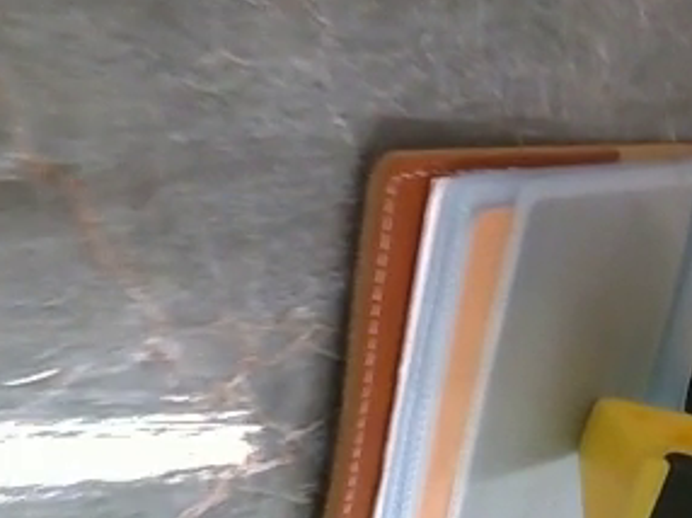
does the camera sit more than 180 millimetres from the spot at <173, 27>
No.
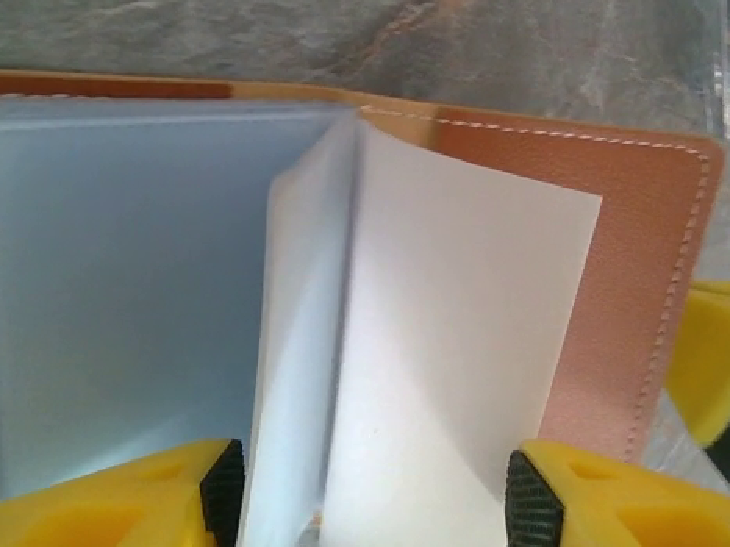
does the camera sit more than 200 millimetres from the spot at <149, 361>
No.
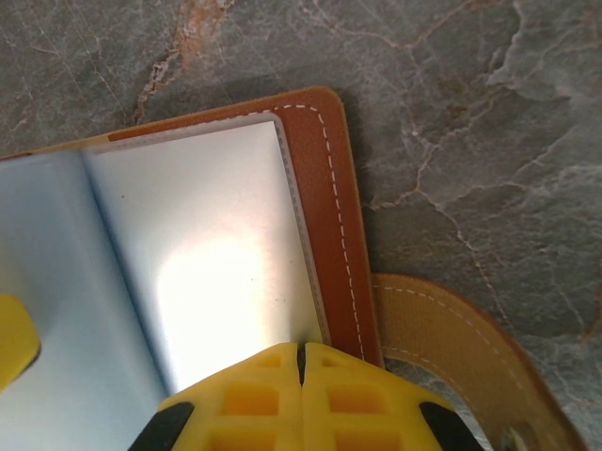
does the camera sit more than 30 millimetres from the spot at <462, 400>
Yes.
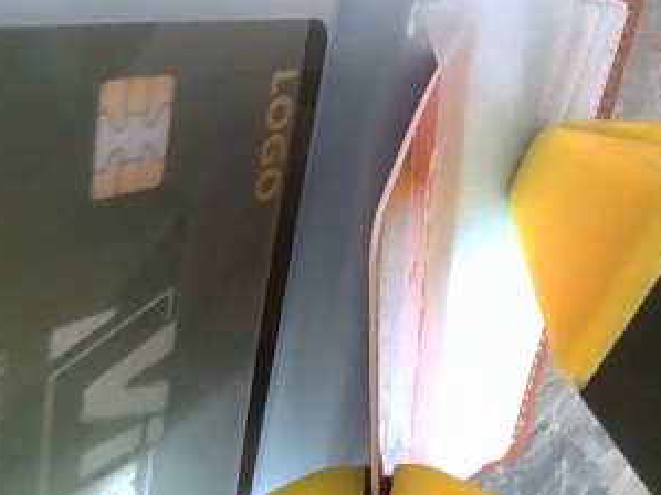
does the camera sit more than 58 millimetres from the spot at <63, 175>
Yes.
